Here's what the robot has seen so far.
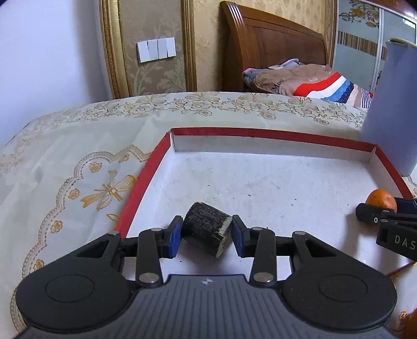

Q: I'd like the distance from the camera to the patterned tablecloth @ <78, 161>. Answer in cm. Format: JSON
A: {"answer_cm": 25.9}
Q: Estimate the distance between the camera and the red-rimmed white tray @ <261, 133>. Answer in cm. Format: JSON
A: {"answer_cm": 24.1}
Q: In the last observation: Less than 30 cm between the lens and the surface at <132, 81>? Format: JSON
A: {"answer": false}
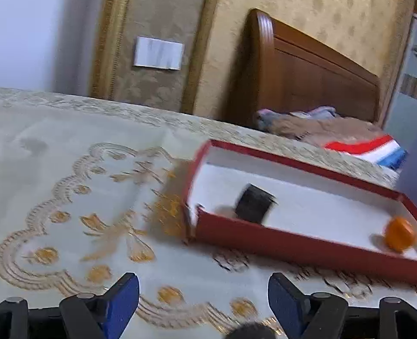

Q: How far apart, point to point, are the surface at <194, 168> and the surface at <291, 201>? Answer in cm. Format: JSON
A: {"answer_cm": 13.7}
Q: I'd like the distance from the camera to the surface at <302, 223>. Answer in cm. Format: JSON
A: {"answer_cm": 35.7}
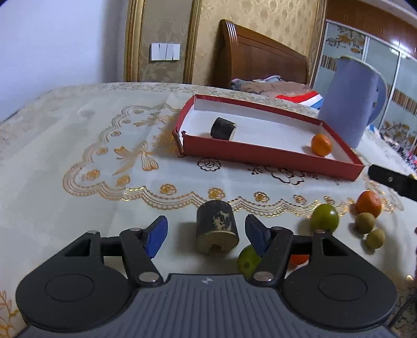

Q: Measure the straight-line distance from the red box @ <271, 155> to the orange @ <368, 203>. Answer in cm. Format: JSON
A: {"answer_cm": 16.5}
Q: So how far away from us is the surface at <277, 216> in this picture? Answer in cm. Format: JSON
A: {"answer_cm": 20.2}
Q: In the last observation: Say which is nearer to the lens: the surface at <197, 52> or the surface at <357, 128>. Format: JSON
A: {"answer": "surface at <357, 128>"}
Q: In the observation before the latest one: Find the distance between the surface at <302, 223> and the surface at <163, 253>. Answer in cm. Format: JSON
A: {"answer_cm": 17.8}
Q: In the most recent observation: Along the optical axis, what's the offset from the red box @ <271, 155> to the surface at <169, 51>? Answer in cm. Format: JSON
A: {"answer_cm": 59.2}
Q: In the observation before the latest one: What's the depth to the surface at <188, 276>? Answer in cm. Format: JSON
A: {"answer_cm": 23.6}
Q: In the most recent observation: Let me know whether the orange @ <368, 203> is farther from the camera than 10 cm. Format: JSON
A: {"answer": true}
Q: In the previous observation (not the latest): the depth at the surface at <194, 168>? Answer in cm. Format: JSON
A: {"answer_cm": 34.9}
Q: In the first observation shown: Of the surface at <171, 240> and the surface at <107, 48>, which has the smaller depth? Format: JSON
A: {"answer": "surface at <171, 240>"}
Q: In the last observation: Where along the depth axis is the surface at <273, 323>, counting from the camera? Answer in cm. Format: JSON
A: {"answer_cm": 3.9}
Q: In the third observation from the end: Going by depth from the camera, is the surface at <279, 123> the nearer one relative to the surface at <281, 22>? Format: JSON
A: {"answer": true}
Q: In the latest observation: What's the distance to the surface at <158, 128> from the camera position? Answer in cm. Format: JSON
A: {"answer_cm": 31.9}
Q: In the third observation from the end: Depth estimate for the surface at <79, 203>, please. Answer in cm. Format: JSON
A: {"answer_cm": 19.8}
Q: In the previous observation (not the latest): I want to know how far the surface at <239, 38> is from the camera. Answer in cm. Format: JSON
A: {"answer_cm": 126.2}
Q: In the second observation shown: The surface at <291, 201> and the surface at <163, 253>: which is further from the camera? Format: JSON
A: {"answer": "surface at <291, 201>"}
